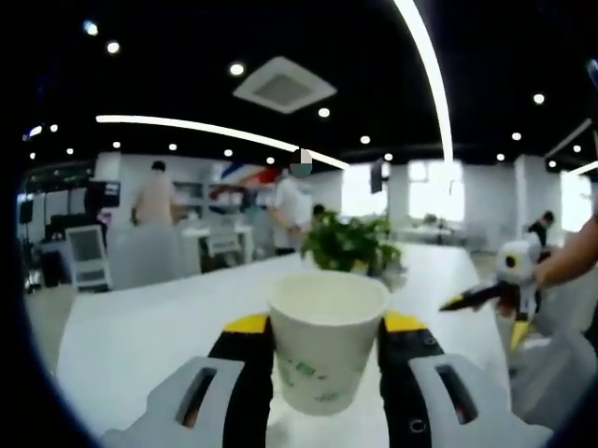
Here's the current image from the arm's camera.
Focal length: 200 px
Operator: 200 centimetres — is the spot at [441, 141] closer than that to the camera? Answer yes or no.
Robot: No
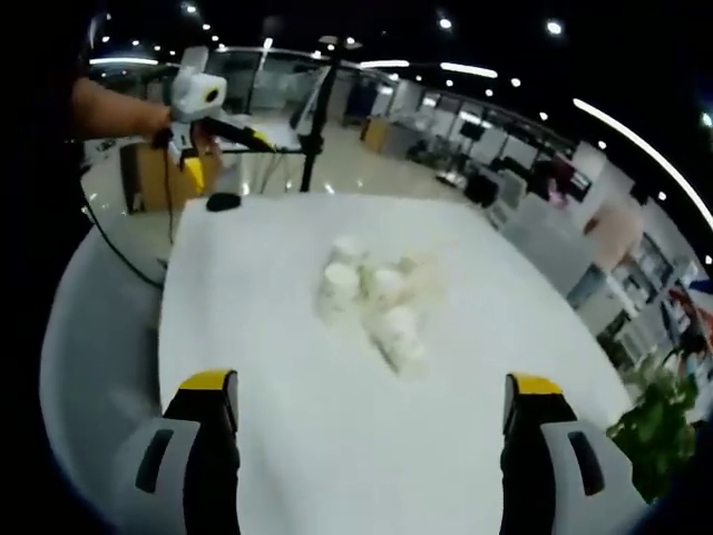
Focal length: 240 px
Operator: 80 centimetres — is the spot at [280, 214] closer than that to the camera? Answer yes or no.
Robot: Yes
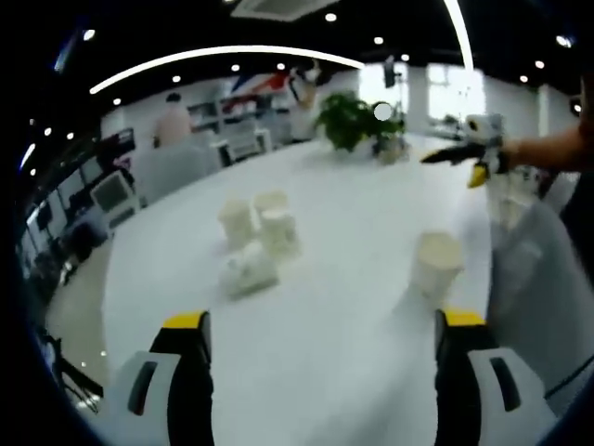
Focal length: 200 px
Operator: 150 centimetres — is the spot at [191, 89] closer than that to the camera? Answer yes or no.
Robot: No
